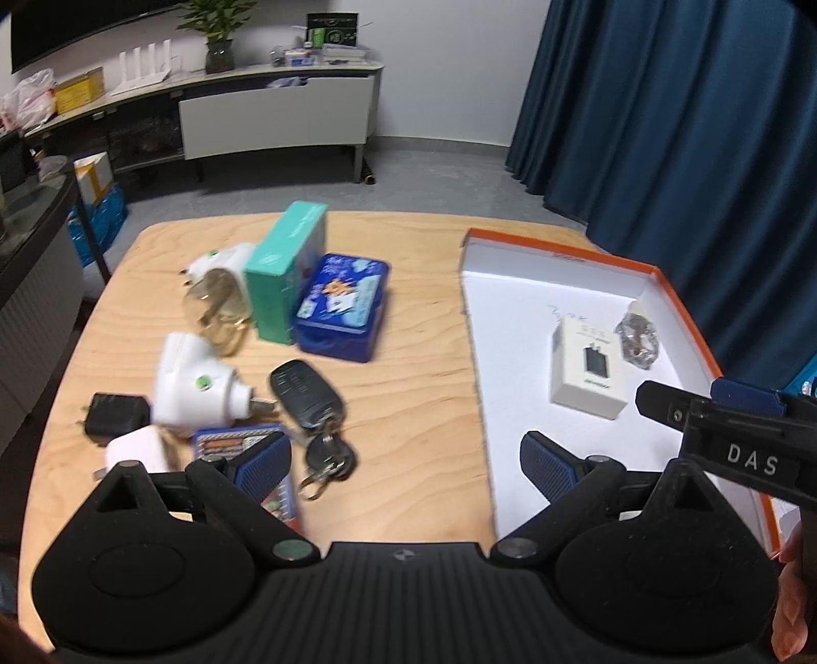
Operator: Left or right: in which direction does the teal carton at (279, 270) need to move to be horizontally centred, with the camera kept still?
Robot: right
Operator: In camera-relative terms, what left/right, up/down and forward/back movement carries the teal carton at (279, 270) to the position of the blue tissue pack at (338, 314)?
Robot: 1.3 inches right, 1.0 inches down, 1.3 inches forward
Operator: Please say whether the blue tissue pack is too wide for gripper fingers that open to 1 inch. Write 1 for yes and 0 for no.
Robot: 1
